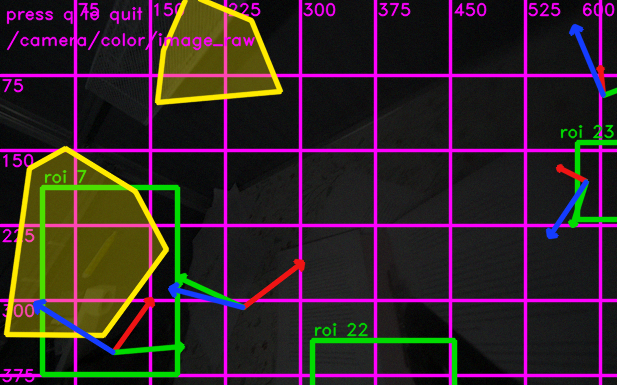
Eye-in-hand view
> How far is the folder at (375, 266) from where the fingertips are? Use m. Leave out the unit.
0.314
